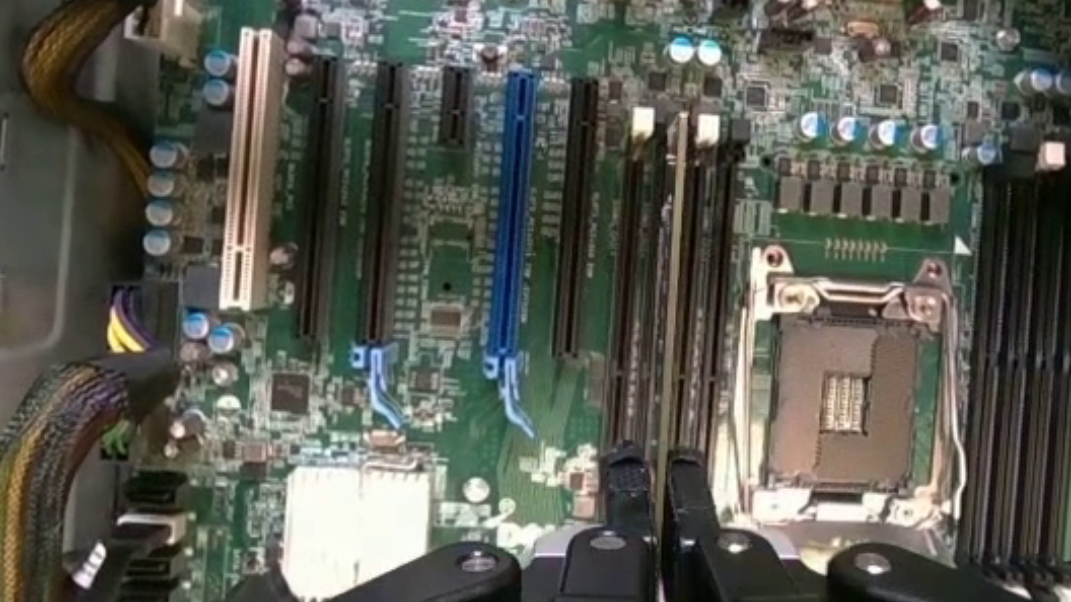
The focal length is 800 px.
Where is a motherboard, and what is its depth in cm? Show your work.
Pixel: (502, 213)
Edge pixels: (145, 285), (978, 285)
Apparent size = 978 - 145 = 833 px
Physical size ≈ 26.9 cm
Depth = focal length * physical size / apparent size = 800 * 26.9 / 833 = 25.8 cm
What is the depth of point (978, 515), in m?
0.271
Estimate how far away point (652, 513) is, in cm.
13.5
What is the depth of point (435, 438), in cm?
26.0
